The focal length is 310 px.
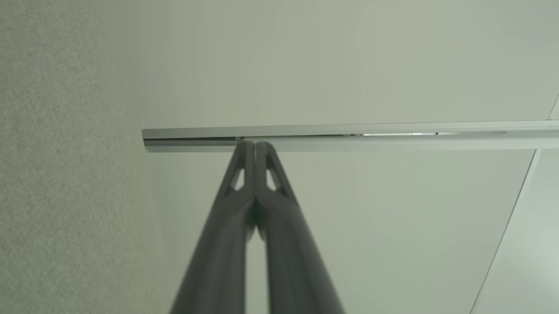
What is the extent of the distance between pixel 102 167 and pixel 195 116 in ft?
1.36

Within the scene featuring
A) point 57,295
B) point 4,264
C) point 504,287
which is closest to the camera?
point 4,264

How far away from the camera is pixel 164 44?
0.61 metres

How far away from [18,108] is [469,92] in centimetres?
72.4

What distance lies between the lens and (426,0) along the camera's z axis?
0.55 m

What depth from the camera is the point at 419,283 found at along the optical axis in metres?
0.89

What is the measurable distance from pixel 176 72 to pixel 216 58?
0.10 m

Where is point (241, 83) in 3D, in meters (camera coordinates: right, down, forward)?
(-0.083, -0.160, 0.645)

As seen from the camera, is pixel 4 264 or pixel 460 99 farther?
pixel 460 99

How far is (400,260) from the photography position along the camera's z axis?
0.85 meters

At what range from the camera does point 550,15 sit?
0.55m

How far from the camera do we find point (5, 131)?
17.0cm

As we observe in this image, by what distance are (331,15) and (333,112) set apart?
0.655 feet

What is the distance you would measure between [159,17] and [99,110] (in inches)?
15.38

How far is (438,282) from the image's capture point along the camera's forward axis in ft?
2.93

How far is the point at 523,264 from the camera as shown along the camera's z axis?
2.836 ft

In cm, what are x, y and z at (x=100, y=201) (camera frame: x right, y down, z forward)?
(-16.8, 4.2, 28.1)

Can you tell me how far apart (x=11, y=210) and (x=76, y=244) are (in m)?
0.07

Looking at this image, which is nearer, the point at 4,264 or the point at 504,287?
the point at 4,264

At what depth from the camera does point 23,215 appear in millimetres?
185

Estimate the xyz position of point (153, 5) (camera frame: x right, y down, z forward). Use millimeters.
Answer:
(-254, -306, 572)

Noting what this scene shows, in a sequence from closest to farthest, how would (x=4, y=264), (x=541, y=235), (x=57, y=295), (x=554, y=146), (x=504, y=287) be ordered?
(x=4, y=264)
(x=57, y=295)
(x=554, y=146)
(x=541, y=235)
(x=504, y=287)

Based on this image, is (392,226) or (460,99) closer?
(460,99)
